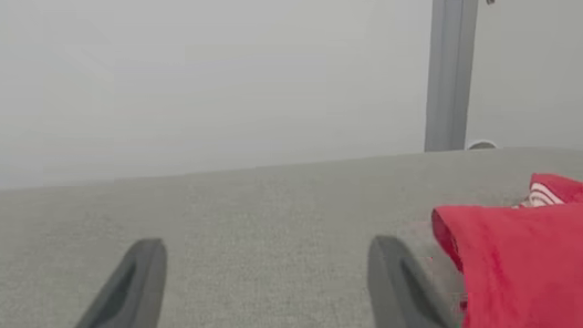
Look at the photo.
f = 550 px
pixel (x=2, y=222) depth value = 42.6 cm.
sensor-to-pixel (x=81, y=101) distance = 63.6 cm.
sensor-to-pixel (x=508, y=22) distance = 67.0 cm.
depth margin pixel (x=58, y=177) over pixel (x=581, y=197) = 31.5 cm.
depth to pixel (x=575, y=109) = 72.6 cm.
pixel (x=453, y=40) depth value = 67.1 cm.
